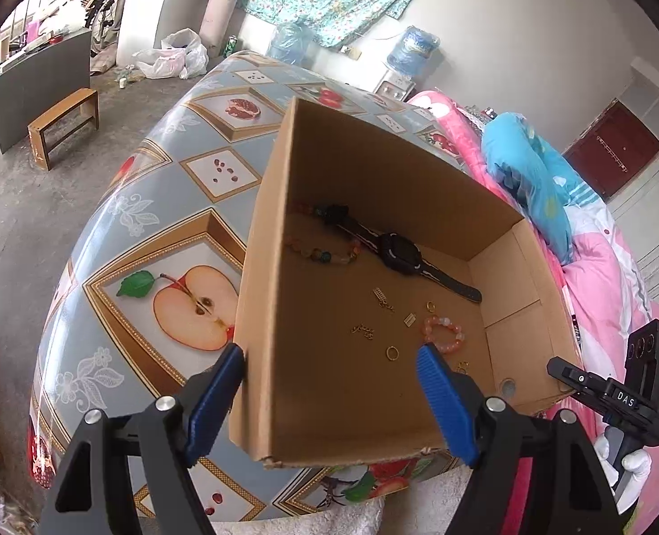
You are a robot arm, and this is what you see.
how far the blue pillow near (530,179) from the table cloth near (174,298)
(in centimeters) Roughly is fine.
65
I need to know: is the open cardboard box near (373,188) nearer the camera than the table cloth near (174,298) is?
Nope.
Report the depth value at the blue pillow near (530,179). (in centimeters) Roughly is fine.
46
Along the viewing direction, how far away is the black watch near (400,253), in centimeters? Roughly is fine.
28
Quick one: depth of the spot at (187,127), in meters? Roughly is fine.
0.26
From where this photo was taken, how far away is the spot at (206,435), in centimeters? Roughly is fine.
6
